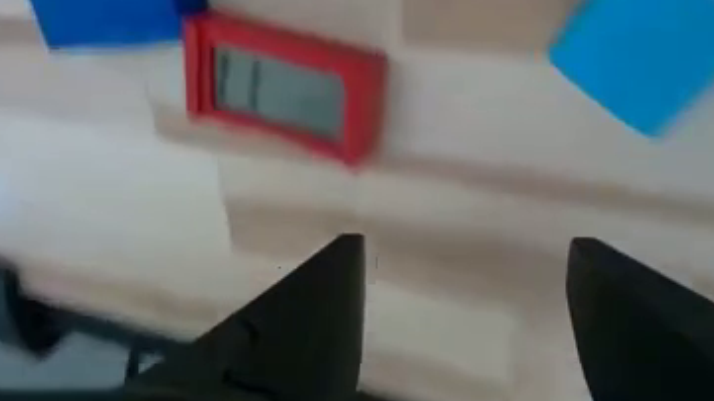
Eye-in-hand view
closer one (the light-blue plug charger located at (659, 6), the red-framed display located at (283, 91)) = light-blue plug charger
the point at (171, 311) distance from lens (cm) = 29
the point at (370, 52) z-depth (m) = 0.19
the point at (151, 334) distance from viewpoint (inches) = 12
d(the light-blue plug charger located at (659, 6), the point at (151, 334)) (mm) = 260
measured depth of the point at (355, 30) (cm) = 19
